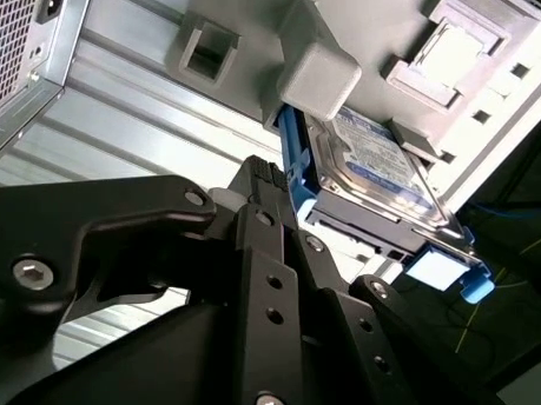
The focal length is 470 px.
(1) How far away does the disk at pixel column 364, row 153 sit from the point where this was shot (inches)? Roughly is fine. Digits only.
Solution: 11
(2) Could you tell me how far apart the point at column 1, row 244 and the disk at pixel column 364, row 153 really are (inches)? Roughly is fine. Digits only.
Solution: 10
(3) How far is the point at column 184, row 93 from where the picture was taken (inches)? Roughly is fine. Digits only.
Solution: 14
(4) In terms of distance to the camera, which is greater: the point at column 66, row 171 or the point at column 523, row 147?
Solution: point at column 523, row 147
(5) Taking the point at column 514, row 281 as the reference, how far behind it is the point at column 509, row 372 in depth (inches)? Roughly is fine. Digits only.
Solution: 9
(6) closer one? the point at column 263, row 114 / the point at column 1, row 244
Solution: point at column 1, row 244
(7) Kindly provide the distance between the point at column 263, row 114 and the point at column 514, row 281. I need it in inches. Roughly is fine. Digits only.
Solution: 58
